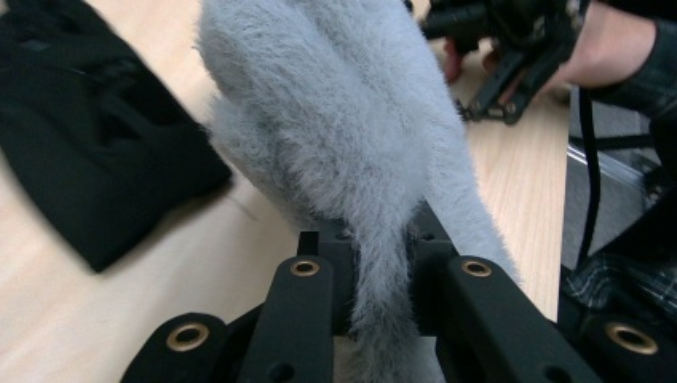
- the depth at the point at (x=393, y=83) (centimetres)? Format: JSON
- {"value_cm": 9.8}
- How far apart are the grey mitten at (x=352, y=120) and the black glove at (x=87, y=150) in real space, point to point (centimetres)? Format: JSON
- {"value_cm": 17.5}
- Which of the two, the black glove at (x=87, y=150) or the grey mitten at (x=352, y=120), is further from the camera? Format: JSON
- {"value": "black glove"}
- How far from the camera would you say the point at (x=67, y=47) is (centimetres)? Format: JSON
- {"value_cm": 22.3}
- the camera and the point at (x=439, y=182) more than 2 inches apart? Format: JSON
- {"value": true}
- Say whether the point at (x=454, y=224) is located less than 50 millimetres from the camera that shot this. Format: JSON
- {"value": false}
